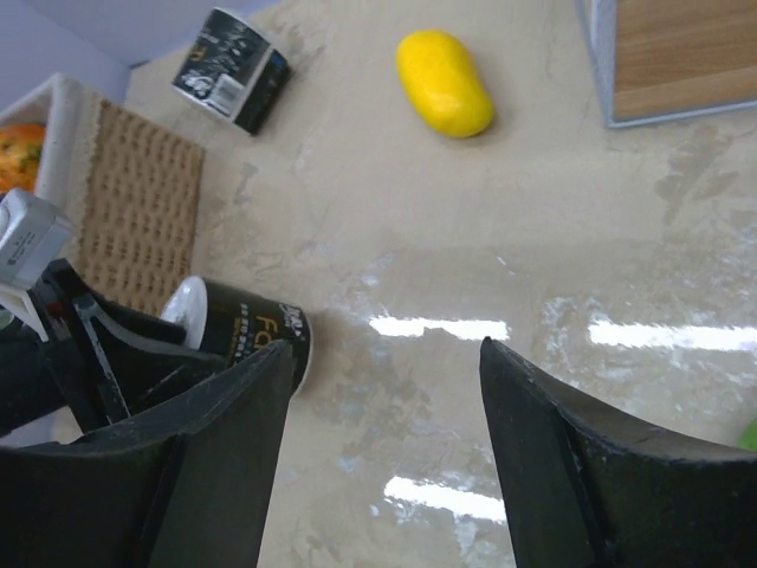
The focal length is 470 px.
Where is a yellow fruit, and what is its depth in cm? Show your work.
Pixel: (445, 89)
Opposite edges: (409, 100), (476, 69)
Size in the image = sqrt((476 - 409)^2 + (100 - 69)^2) = 74 px
Real size: about 6.1 cm
Distance from the camera = focal length * real size / size in the image = 470 * 6.1 / 74 = 38.7 cm
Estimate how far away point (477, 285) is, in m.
0.389
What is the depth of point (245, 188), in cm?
57.2
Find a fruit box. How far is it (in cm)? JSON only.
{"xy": [122, 176], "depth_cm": 52.9}
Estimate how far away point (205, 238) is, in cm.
59.4
